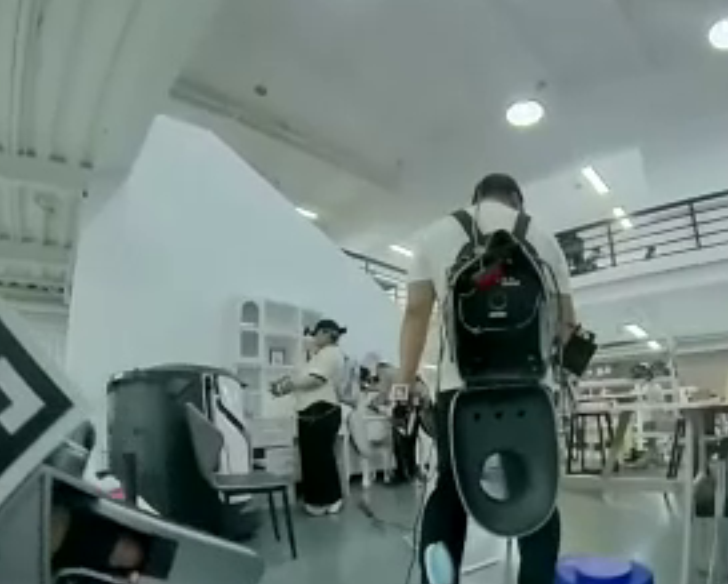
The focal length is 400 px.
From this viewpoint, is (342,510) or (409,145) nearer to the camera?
(342,510)

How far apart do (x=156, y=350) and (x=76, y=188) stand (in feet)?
4.091

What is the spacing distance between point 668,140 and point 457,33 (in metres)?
3.271

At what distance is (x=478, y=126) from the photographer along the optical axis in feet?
19.337

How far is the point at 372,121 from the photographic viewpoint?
19.435 feet

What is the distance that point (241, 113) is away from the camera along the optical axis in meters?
5.620

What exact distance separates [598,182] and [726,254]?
217.9 centimetres

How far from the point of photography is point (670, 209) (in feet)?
15.202

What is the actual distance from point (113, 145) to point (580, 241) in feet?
18.765

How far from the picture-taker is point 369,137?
6.223m

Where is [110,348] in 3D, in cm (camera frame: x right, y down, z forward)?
(-159.4, 29.1, 236.2)

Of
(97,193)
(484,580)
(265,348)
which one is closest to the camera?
(484,580)

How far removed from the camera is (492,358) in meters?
1.030

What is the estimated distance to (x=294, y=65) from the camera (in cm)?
499.5

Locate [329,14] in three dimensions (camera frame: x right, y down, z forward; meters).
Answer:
(-0.458, -3.182, 4.391)

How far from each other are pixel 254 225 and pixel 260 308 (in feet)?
2.761

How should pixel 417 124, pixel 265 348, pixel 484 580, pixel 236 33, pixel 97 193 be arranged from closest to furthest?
1. pixel 484 580
2. pixel 97 193
3. pixel 265 348
4. pixel 236 33
5. pixel 417 124

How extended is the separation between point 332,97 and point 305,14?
4.187 feet

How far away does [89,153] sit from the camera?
2483 millimetres

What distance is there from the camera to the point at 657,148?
490.9 cm

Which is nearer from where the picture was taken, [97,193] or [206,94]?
[97,193]

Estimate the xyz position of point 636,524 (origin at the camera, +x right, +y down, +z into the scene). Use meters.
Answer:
(1.654, 1.366, 1.837)
